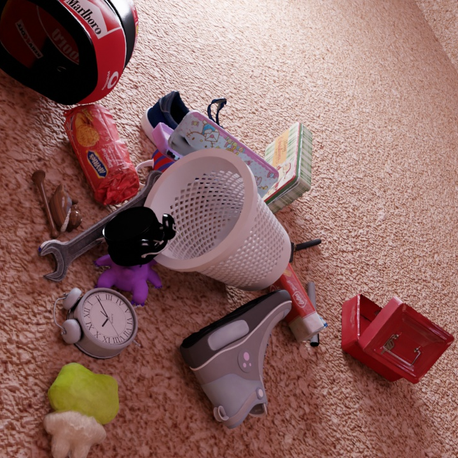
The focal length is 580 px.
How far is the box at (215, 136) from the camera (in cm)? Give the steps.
Edges: (159, 123), (272, 186)
Physical size ≈ 21.6 cm
Size in the image = √((272 − 159)² + (186 − 123)²) = 129 px
Distance from the camera = focal length × physical size / size in the image = 580 × 21.6 / 129 = 97.1 cm
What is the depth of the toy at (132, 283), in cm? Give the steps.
Edges: (99, 276), (160, 287)
Physical size ≈ 9.2 cm
Size in the image = √((160 − 99)² + (287 − 276)²) = 62 px
Distance from the camera = focal length × physical size / size in the image = 580 × 9.2 / 62 = 86.1 cm
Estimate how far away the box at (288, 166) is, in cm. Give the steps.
Edges: (291, 126), (287, 204)
Physical size ≈ 16.8 cm
Size in the image = √((291 − 287)² + (204 − 126)²) = 78 px
Distance from the camera = focal length × physical size / size in the image = 580 × 16.8 / 78 = 124.9 cm
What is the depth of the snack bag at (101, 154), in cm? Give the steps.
Edges: (80, 105), (123, 202)
Physical size ≈ 17.0 cm
Size in the image = √((123 − 80)² + (202 − 105)²) = 106 px
Distance from the camera = focal length × physical size / size in the image = 580 × 17.0 / 106 = 93.0 cm
